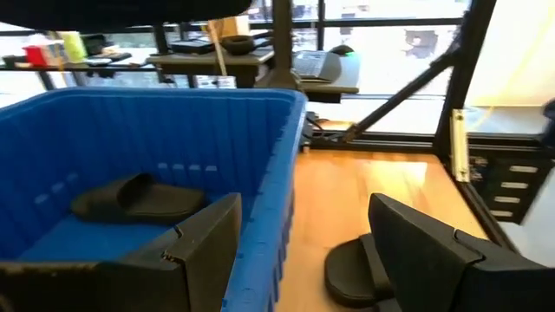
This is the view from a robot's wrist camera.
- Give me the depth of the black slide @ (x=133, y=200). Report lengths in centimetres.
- 40 centimetres.
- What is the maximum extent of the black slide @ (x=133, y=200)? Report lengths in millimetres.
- 185 millimetres.
